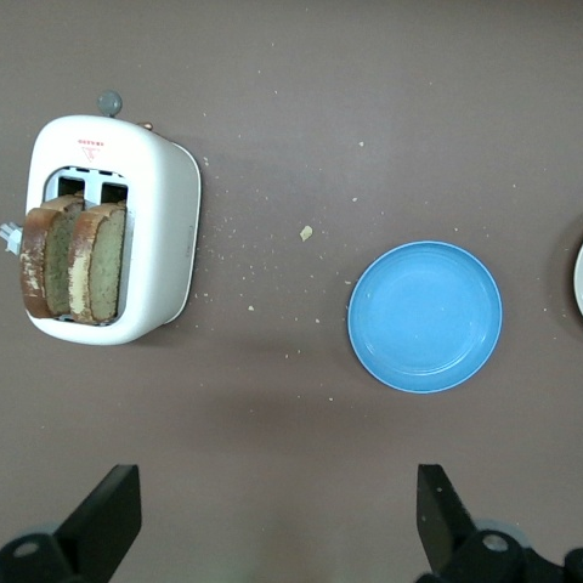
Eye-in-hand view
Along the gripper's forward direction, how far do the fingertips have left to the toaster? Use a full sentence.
The gripper's remaining advance to be level with the toaster is 0.292 metres.
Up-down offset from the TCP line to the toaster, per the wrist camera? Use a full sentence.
According to the wrist camera, the toaster sits relative to the claw's center line at 0.168 metres up.
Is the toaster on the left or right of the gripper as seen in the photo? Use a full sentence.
Relative to the end effector, the toaster falls on the left.
